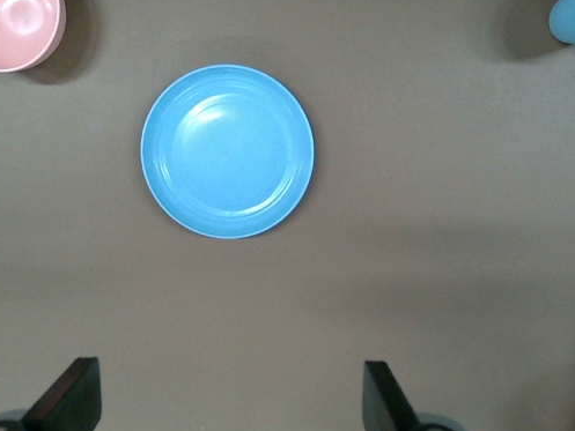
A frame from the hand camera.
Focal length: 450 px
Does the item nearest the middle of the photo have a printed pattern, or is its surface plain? Its surface is plain and glossy, with no printed pattern.
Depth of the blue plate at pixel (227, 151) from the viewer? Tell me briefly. Depth: 526 mm.
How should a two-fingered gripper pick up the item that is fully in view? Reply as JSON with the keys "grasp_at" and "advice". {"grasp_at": "rim", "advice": "Pinch one edge gently and keep it level while lifting."}
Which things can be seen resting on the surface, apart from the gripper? Blue plate, pink bowl, rounded blue object
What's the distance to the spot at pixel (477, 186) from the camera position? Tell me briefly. It's 544 mm away.
